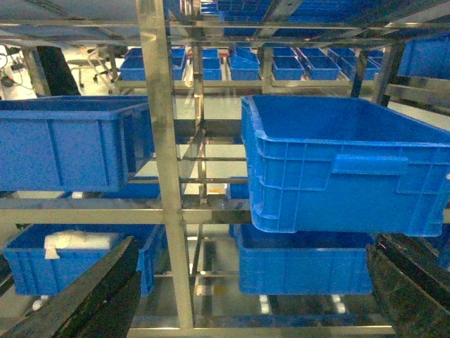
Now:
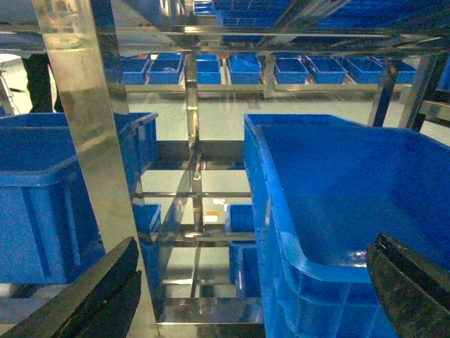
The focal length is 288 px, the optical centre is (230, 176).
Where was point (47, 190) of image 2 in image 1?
[113, 123]
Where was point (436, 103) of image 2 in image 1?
[398, 85]
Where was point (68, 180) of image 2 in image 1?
[123, 120]
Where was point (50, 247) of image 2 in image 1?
[111, 164]
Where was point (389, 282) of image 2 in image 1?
on the gripper
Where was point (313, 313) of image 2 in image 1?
[271, 164]
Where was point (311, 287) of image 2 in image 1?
[269, 148]
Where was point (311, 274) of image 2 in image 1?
[267, 136]
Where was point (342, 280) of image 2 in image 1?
[282, 138]
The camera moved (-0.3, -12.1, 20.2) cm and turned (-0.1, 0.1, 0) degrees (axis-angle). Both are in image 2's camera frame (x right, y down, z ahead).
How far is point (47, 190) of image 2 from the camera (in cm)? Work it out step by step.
In image 1: (113, 123)
Lens distortion: small
With the camera's turn undone = (113, 123) rotated by (0.1, -0.1, 0) degrees = (112, 122)
Disparity in y = 122 - 190 = -68 px
Pixels from centre = 122 - 176 = -54 px
Depth = (focal length * move down - pixels from centre * move ahead) / disparity = (288 * (-12.1) - (-54) * 20.2) / (-68) = (-3484.8 - (-1090.8)) / (-68) = -2394 / (-68) = 35.2 cm
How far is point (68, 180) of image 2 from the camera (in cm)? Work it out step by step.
In image 1: (123, 120)
Lens distortion: small
With the camera's turn undone = (123, 120) rotated by (0.1, -0.1, 0) degrees = (122, 119)
Disparity in y = 119 - 180 = -61 px
Pixels from centre = 119 - 176 = -57 px
Depth = (focal length * move down - pixels from centre * move ahead) / disparity = (288 * (-12.1) - (-57) * 20.2) / (-61) = (-3484.8 - (-1151.4)) / (-61) = -2333.4 / (-61) = 38.3 cm
